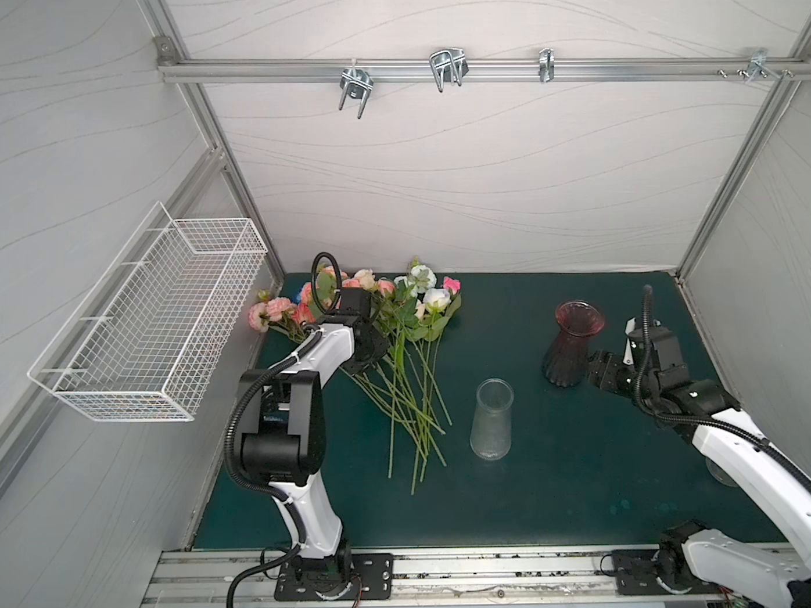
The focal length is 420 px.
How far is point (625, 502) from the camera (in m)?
0.838
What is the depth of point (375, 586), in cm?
73.9
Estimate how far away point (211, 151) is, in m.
0.941
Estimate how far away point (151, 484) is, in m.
0.764
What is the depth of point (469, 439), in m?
0.914
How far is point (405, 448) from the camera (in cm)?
90.4
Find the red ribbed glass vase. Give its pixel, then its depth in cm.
(567, 368), 95.0 cm
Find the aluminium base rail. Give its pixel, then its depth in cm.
(462, 574), 76.4 cm
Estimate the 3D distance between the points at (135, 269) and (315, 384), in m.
0.426
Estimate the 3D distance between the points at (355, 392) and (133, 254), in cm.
50.0
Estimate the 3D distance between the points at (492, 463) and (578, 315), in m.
0.361
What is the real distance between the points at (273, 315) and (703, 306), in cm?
118.0
